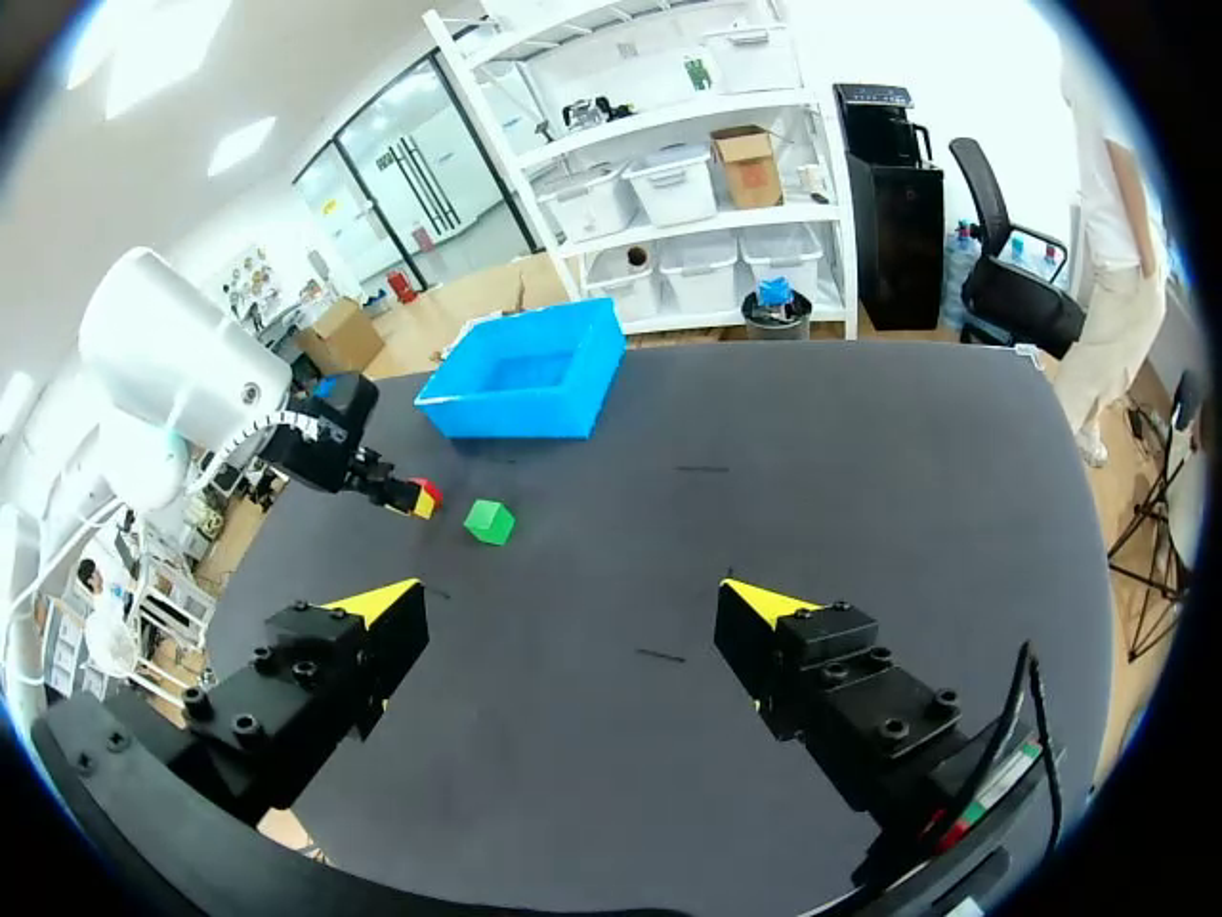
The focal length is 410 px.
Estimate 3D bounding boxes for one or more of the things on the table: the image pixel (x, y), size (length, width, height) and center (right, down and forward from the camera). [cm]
1. green cube: [491, 522], [3.4, 3.1, 2.8], [-11.0, 6.3, 35.9] cm

